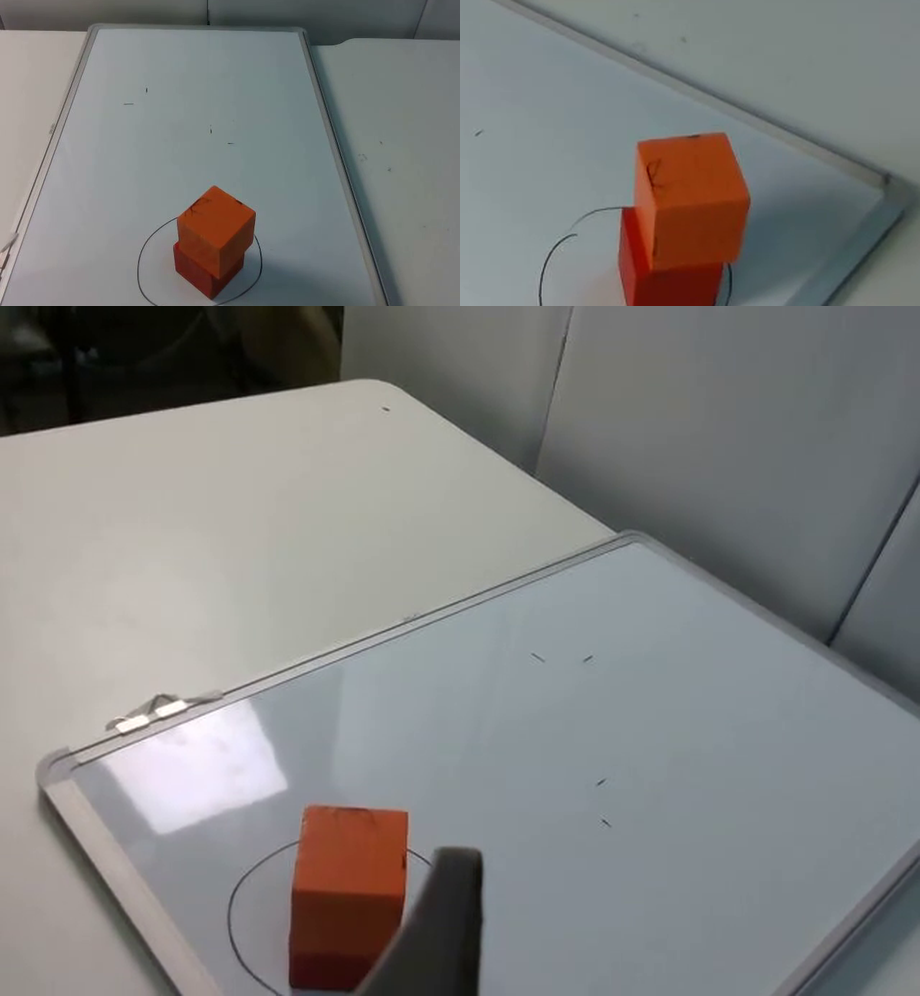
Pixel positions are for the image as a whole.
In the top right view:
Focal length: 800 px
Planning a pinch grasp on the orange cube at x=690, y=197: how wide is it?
I'd say 64 millimeters.
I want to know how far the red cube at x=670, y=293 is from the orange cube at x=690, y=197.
Estimated: 73 millimeters.
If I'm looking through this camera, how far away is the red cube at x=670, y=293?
465 millimeters.
